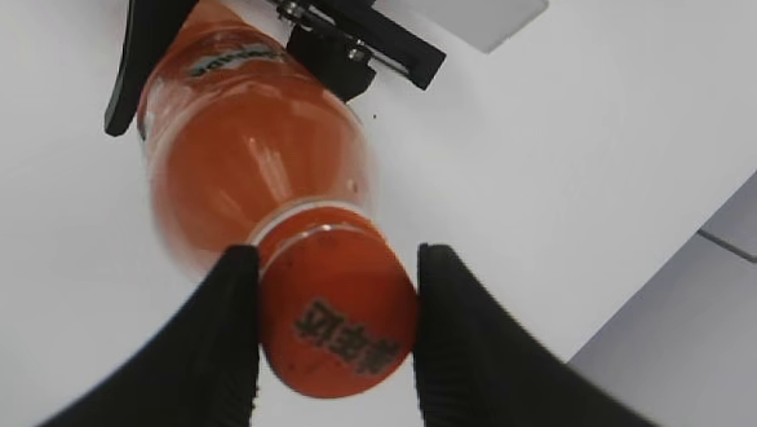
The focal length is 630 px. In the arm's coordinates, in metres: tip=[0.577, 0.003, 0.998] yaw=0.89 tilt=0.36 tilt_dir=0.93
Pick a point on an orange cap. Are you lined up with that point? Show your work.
Orange cap: pixel (337, 324)
Where the gripper would land: (340, 296)
Offset right in the picture ≈ -0.006 m
Offset up in the picture ≈ 0.004 m
Picture right, in the arm's axes = (cos(yaw), sin(yaw)) = (cos(0.89), sin(0.89)) = (0.629, 0.777)
Picture up, in the arm's axes = (-sin(yaw), cos(yaw)) = (-0.777, 0.629)
Move = offset right × picture right + offset up × picture up = -0.006 × (0.629, 0.777) + 0.004 × (-0.777, 0.629) = (-0.007, -0.002) m
New position = tip + move = (0.577, 0.003) + (-0.007, -0.002) = (0.570, 0.001) m
Distance to move = √((-0.007)² + (-0.002)²) = 0.007 m
Lined up (within 0.02 m)? 0.007 < 0.02, so yes
